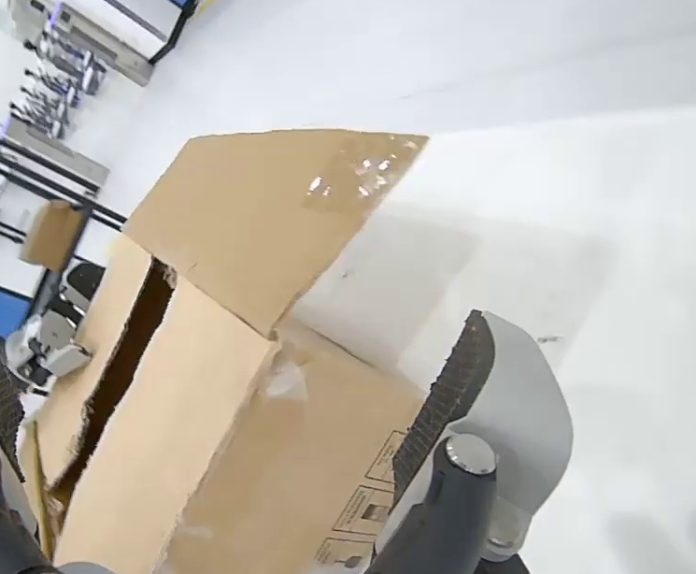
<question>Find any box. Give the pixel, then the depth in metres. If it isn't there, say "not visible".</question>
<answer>175,423, 0.225 m</answer>
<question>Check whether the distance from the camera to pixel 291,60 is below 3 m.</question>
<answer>Yep</answer>
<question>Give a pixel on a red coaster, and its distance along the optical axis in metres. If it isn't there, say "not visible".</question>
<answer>not visible</answer>
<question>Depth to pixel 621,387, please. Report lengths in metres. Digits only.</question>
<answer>0.253</answer>
